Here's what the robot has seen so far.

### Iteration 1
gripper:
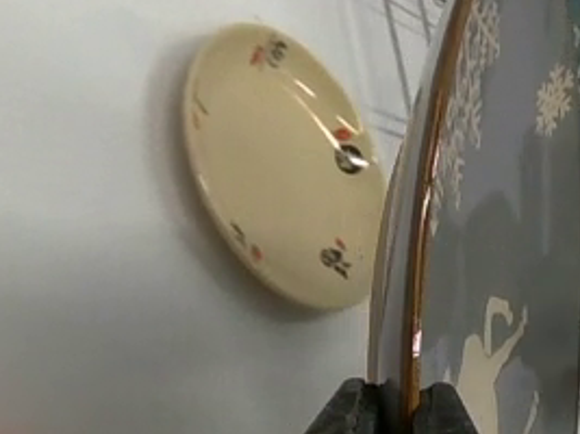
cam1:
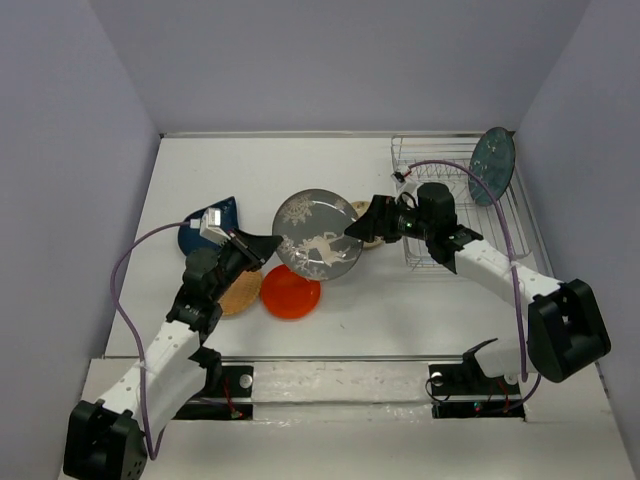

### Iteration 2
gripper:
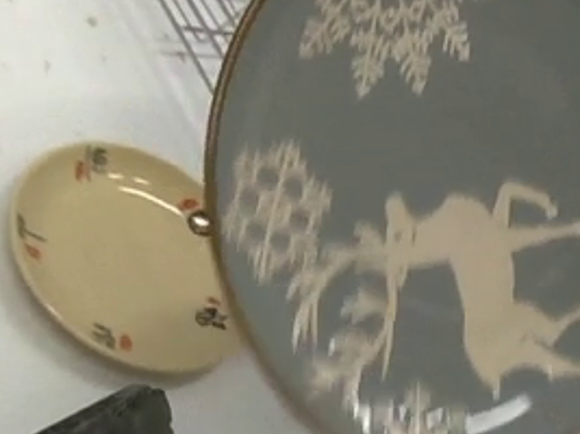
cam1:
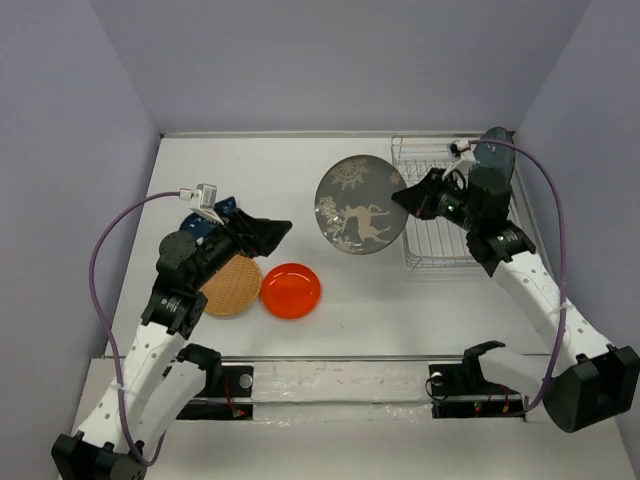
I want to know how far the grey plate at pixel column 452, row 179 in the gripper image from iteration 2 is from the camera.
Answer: Estimated at 11.9 in.
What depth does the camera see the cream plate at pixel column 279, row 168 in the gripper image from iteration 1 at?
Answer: The camera is 17.6 in from the cream plate at pixel column 279, row 168 in the gripper image from iteration 1.
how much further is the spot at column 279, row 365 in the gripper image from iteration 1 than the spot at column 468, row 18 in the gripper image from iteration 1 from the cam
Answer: Looks like 9.8 in.
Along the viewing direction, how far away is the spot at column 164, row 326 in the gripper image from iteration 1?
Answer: The spot at column 164, row 326 in the gripper image from iteration 1 sits about 14.1 in away.
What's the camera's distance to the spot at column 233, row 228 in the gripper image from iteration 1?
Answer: The camera is 15.7 in from the spot at column 233, row 228 in the gripper image from iteration 1.
